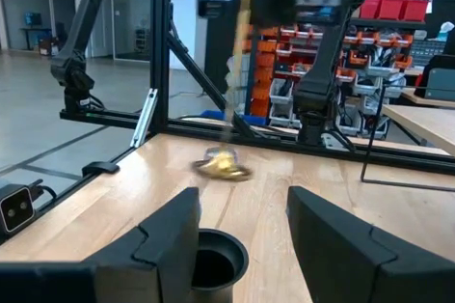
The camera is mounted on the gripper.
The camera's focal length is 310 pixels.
1. How far to the left or right of where the gripper is pointing is the black cup at 221,267?
left: 0.7cm
2. wrist cam says up or down from the gripper axis for the black cup at 221,267?
down
